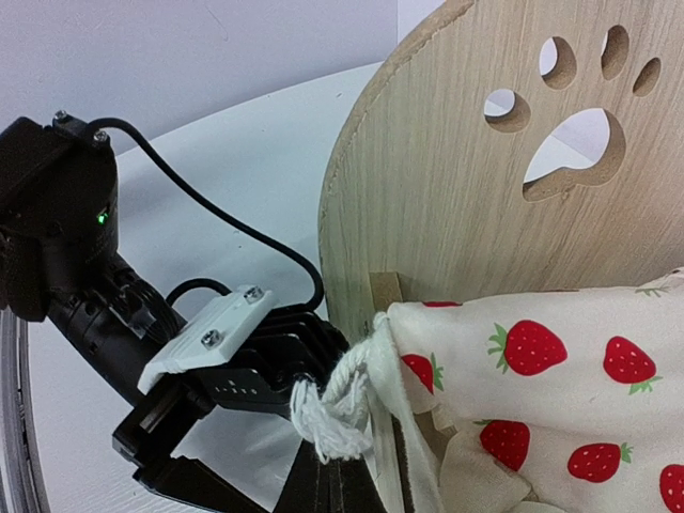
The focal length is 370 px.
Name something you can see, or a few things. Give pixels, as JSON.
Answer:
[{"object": "white cord", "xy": [329, 412]}]

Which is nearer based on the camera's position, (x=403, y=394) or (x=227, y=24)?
(x=403, y=394)

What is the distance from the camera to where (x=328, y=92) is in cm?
56.2

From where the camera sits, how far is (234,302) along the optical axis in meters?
0.136

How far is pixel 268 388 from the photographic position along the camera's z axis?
0.341 ft

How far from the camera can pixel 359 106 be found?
0.106 metres

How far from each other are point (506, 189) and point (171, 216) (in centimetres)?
35.8

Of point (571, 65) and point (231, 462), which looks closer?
point (571, 65)

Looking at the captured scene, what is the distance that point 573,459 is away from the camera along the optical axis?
0.259 ft

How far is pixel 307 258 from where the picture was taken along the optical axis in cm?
33.0

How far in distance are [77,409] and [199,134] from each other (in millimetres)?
412

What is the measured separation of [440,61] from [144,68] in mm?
536

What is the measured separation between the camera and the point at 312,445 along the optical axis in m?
0.084

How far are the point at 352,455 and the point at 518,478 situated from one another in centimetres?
5.0

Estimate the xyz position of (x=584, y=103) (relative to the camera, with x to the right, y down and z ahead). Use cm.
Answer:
(8.9, -5.5, 10.2)

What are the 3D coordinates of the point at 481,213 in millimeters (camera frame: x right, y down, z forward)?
(59, -18, 139)

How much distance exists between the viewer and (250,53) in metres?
0.543

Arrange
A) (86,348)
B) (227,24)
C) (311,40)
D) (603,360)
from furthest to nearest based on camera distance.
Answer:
(311,40) > (227,24) > (86,348) > (603,360)
